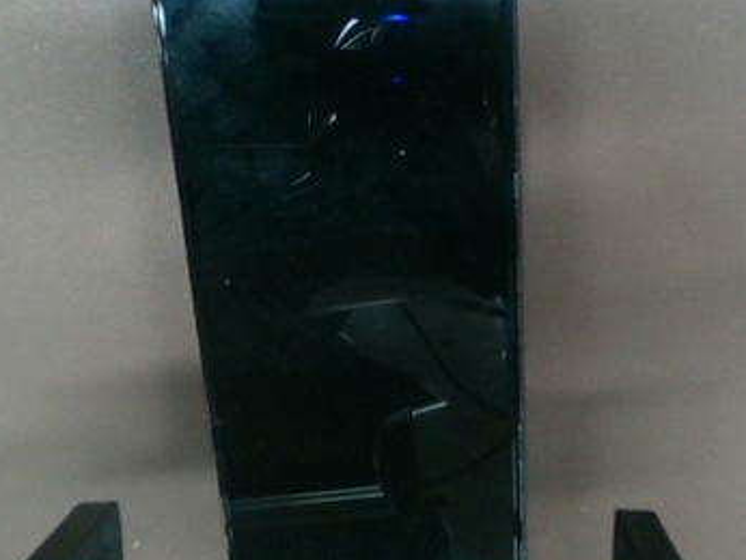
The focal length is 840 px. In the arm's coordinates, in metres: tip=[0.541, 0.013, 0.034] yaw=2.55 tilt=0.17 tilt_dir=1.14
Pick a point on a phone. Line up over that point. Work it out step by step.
Phone: at (343, 266)
Going straight down, the gripper lands at: (377, 465)
Offset right in the picture: about -0.006 m
Offset up in the picture: about 0.047 m
Picture right, in the arm's axes = (cos(yaw), sin(yaw)) = (cos(2.55), sin(2.55)) = (-0.830, 0.558)
Picture up, in the arm's axes = (-sin(yaw), cos(yaw)) = (-0.558, -0.830)
Move = offset right * picture right + offset up * picture up = -0.006 * (-0.830, 0.558) + 0.047 * (-0.558, -0.830) = (-0.021, -0.042) m
Target = tip + move = (0.541, 0.013) + (-0.021, -0.042) = (0.520, -0.029) m
Distance to move = sqrt((-0.021)^2 + (-0.042)^2) = 0.047 m
Already lined up (within 0.02 m)? 0.047 >= 0.02, so no
